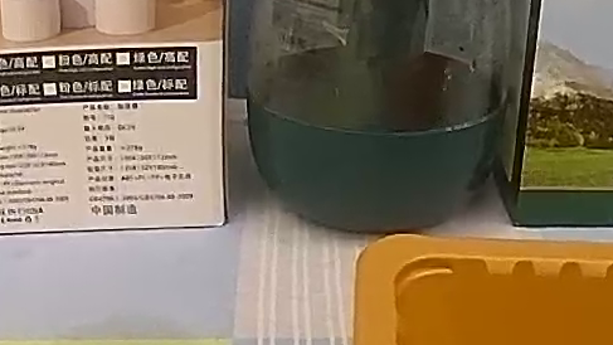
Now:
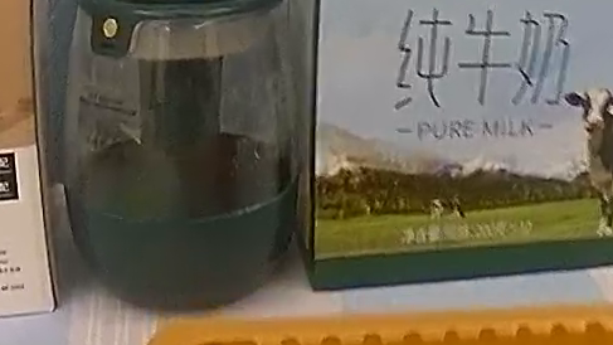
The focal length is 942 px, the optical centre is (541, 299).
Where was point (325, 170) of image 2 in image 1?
[541, 94]
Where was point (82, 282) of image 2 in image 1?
[256, 199]
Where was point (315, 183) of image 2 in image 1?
[527, 107]
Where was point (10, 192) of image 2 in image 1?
[188, 90]
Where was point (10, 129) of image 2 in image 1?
[194, 20]
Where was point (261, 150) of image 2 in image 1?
[475, 63]
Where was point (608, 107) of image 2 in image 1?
out of view
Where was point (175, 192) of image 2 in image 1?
[377, 101]
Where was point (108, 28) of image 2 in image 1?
out of view
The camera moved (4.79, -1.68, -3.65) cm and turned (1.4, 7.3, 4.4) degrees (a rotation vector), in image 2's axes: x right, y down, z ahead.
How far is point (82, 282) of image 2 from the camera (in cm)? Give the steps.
Same point in image 1: (256, 199)
Lens distortion: too large to triangulate
Estimated depth ≈ 47.0 cm
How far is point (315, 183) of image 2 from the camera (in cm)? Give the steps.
Same point in image 1: (527, 107)
Lens distortion: too large to triangulate
Estimated depth ≈ 46.9 cm
